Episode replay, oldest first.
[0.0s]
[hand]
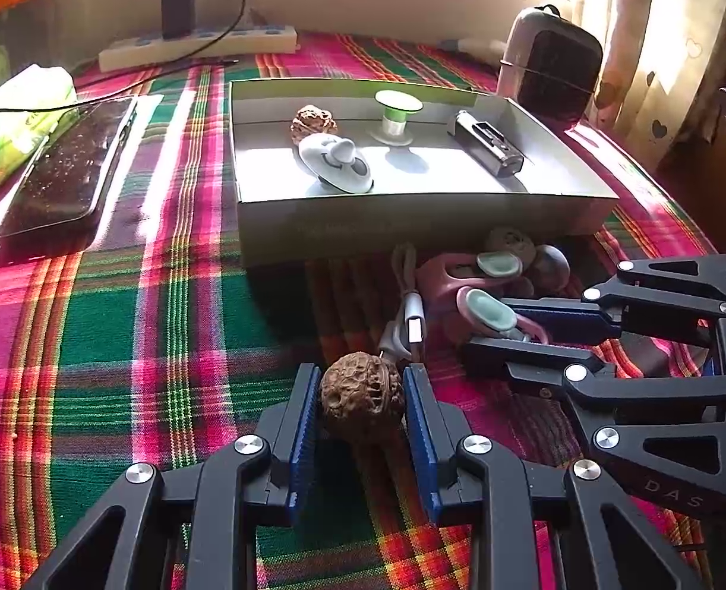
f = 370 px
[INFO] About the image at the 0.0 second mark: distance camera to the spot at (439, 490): 71 mm
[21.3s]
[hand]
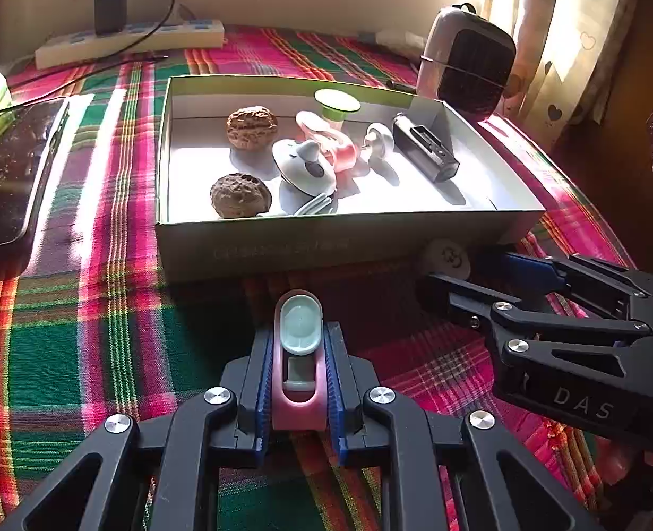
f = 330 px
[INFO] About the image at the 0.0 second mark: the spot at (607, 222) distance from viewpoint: 251 mm
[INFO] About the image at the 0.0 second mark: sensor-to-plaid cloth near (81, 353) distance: 116 mm
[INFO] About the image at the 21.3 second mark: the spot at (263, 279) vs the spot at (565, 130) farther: the spot at (565, 130)
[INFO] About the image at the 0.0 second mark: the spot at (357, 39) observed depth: 473 mm
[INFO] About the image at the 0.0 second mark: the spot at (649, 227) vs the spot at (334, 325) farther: the spot at (649, 227)
